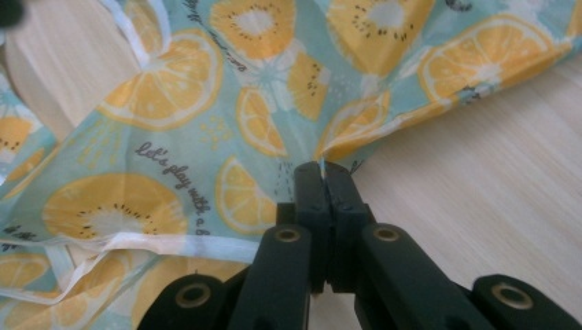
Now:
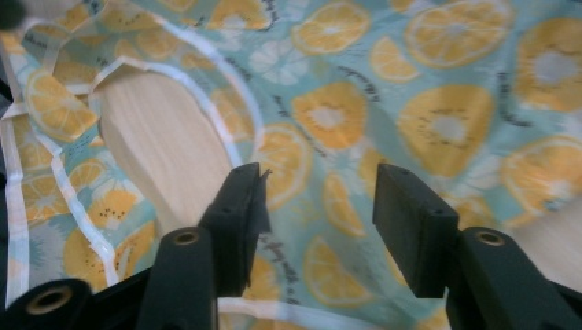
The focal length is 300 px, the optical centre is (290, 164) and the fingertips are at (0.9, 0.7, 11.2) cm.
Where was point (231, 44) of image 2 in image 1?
out of view
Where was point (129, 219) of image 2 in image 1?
[25, 150]
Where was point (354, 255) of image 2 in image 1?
[274, 176]
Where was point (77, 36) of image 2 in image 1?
out of view
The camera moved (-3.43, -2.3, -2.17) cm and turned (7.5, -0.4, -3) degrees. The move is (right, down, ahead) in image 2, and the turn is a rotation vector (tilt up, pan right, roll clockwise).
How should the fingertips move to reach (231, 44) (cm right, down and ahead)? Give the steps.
Match in image 1: out of view, so can't triangulate
Estimated depth ≈ 22.5 cm
Right of the camera = (x - centre x) * depth / focal length = (231 - 290) * 22.5 / 300 = -4.4 cm
Down from the camera = (y - centre y) * depth / focal length = (44 - 164) * 22.5 / 300 = -9.0 cm
Offset = (right, down, depth) - fingertips = (-4.4, -9.0, 22.5) - (0.9, 0.7, 11.2) = (-5.3, -9.7, 11.3) cm
Between the fingers? no
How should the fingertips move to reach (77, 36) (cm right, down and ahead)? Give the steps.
Match in image 1: out of view, so can't triangulate
Estimated depth ≈ 24.1 cm
Right of the camera ≈ -17.3 cm
Down from the camera ≈ -10.4 cm
Offset = (right, down, depth) - fingertips = (-17.3, -10.4, 24.1) - (0.9, 0.7, 11.2) = (-18.2, -11.1, 12.9) cm
Between the fingers? no
